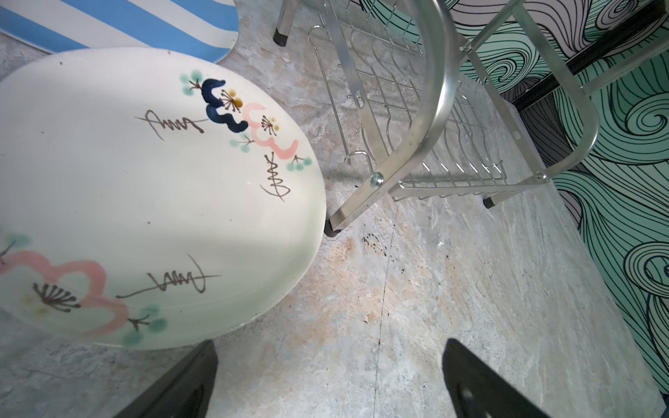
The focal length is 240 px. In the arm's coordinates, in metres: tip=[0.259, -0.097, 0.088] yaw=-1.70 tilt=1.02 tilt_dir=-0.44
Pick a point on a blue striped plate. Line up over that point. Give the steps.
Blue striped plate: pixel (193, 28)
Where the gripper would land: (272, 348)
Gap right in the image ≈ -0.105 m
Gap up in the image ≈ 0.253 m
Image right, in the arm's axes = (cos(yaw), sin(yaw)) = (cos(-1.70), sin(-1.70)) = (-0.129, -0.992)
Image up, in the arm's axes = (-sin(yaw), cos(yaw)) = (0.992, -0.129)
Move = gap right × image right + gap up × image up = -0.105 × (-0.129, -0.992) + 0.253 × (0.992, -0.129) = (0.265, 0.072) m
Target = tip + move = (0.259, -0.097) + (0.265, 0.072) = (0.524, -0.025) m
Distance to move = √(0.265² + 0.072²) = 0.275 m
Lined up already (within 0.02 m)? 0.275 ≥ 0.02, so no
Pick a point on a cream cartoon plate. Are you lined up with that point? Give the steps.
Cream cartoon plate: pixel (163, 189)
Where the gripper would land: (272, 348)
Gap right in the image ≈ -0.085 m
Gap up in the image ≈ 0.090 m
Image right, in the arm's axes = (cos(yaw), sin(yaw)) = (cos(-1.70), sin(-1.70)) = (-0.129, -0.992)
Image up, in the arm's axes = (-sin(yaw), cos(yaw)) = (0.992, -0.129)
Move = gap right × image right + gap up × image up = -0.085 × (-0.129, -0.992) + 0.090 × (0.992, -0.129) = (0.100, 0.073) m
Target = tip + move = (0.259, -0.097) + (0.100, 0.073) = (0.359, -0.024) m
Distance to move = √(0.100² + 0.073²) = 0.124 m
Lined up (within 0.02 m)? 0.124 ≥ 0.02, so no
